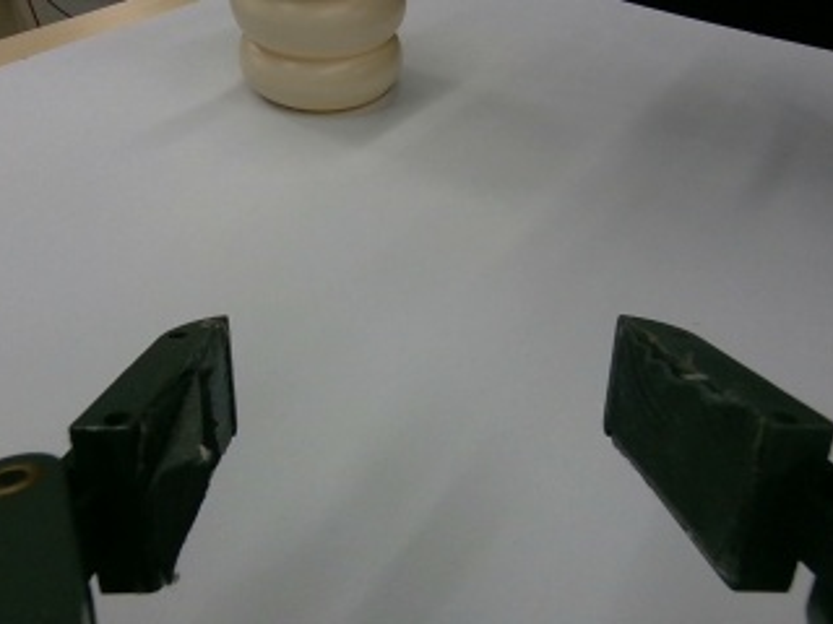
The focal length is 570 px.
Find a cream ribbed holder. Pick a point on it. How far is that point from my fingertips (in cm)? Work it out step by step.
Where the fingertips would meet: at (425, 349), depth ≈ 11.4 cm
Cream ribbed holder: at (318, 45), depth ≈ 31.0 cm
Ahead = object depth - fingertip depth = 31.0 - 11.4 = 19.6 cm
Right of the fingertips ≈ -4.2 cm
Down from the fingertips ≈ -15.5 cm
Distance = sqrt(ahead^2 + right^2 + down^2) = sqrt(19.6^2 + (-4.2)^2 + (-15.5)^2) = 25.3 cm
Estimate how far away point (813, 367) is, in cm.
23.0
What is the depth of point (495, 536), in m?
0.18
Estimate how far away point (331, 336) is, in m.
0.23
